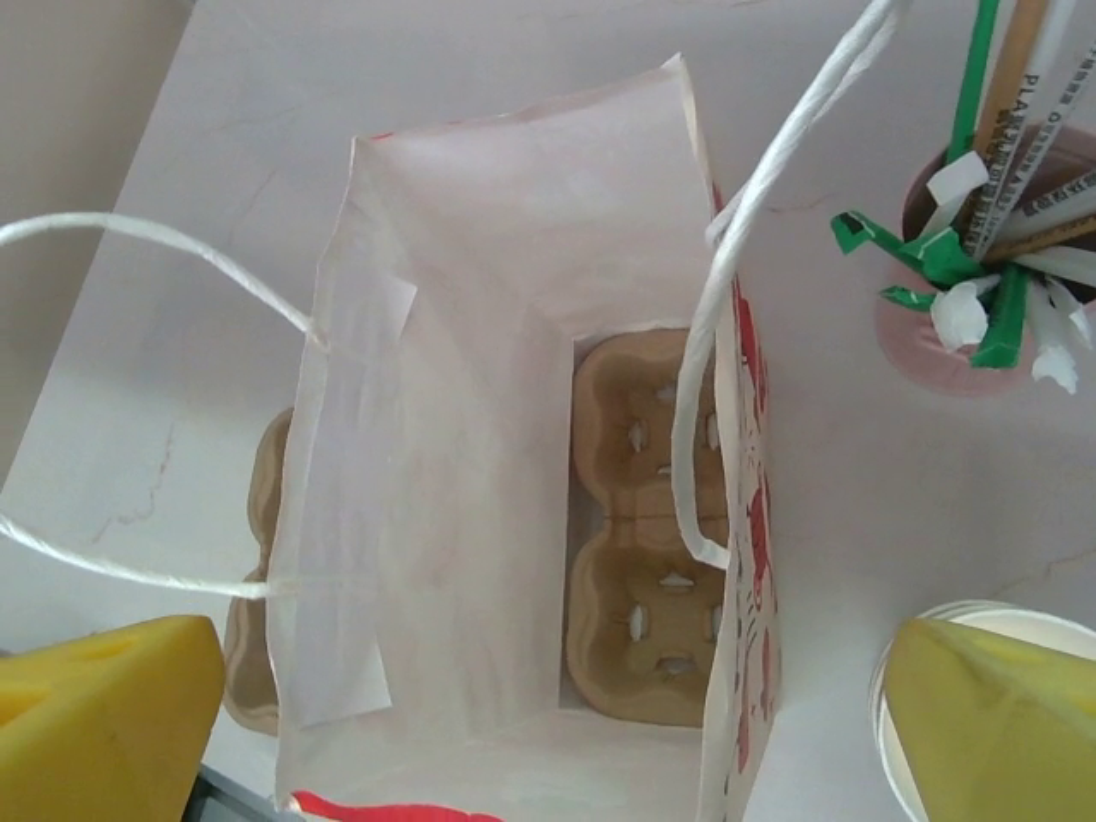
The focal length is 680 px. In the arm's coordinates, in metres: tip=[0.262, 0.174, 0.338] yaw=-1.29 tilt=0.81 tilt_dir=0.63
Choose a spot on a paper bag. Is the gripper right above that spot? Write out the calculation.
Paper bag: pixel (500, 244)
Spot straight below the gripper: (740, 616)
Offset right in the picture ≈ -0.078 m
Offset up in the picture ≈ 0.159 m
Picture right, in the arm's axes = (cos(yaw), sin(yaw)) = (cos(-1.29), sin(-1.29)) = (0.277, -0.961)
Picture up, in the arm's axes = (-sin(yaw), cos(yaw)) = (0.961, 0.277)
Move = offset right × picture right + offset up × picture up = -0.078 × (0.277, -0.961) + 0.159 × (0.961, 0.277) = (0.131, 0.119) m
New position = tip + move = (0.262, 0.174) + (0.131, 0.119) = (0.393, 0.293) m
Length of the move = √(0.131² + 0.119²) = 0.177 m
Lined up (within 0.02 m)? 0.177 ≥ 0.02, so no
